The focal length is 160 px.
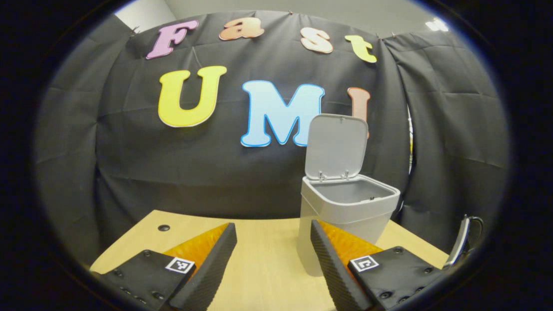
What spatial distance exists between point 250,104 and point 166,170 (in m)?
0.544

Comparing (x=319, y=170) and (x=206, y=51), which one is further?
(x=206, y=51)

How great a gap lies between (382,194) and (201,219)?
2.534 ft

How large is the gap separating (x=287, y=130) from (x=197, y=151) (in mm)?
426

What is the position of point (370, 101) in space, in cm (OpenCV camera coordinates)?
(57.2, -37.0, 79.8)

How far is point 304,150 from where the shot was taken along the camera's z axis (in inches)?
29.03

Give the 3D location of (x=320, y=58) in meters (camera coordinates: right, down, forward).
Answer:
(0.256, -0.615, 0.718)

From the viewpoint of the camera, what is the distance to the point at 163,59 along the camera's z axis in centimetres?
57.0

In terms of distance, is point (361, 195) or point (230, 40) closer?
point (361, 195)

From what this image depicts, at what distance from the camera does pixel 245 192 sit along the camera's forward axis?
71.9cm

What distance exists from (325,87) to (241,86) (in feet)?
1.413

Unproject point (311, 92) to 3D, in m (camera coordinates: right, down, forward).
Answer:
(0.177, -0.350, 0.717)

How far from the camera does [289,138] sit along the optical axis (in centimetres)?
72.3

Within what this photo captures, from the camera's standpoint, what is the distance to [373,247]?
0.265 ft

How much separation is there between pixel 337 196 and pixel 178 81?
89.8 cm

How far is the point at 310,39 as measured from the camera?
2.292 ft

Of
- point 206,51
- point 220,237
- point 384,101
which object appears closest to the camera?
point 220,237

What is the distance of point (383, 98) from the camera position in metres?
0.791

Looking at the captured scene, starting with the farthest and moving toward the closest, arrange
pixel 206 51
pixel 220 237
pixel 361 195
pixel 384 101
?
1. pixel 384 101
2. pixel 206 51
3. pixel 361 195
4. pixel 220 237

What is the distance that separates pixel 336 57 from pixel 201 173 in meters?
1.039

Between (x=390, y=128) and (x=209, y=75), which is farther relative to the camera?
(x=390, y=128)

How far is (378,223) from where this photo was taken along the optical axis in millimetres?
308

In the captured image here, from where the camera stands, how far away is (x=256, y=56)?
664 millimetres
